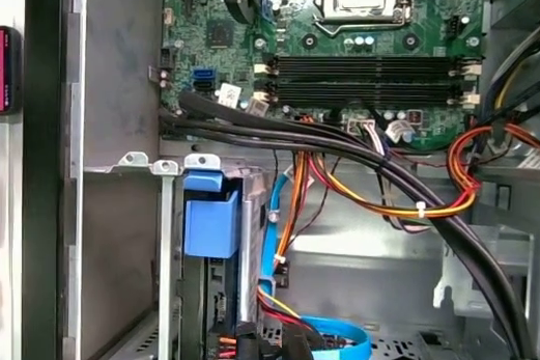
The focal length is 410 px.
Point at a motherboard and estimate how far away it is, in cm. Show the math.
Pixel: (342, 25)
Edges: (164, 26), (482, 38)
Size in pixels = √((482 - 164)² + (38 - 26)²) = 318 px
Physical size ≈ 24.4 cm
Distance = focal length × physical size / size in pixels = 410 × 24.4 / 318 = 31.5 cm
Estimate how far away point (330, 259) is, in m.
0.339
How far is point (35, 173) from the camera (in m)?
0.187
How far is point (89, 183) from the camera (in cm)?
24.6
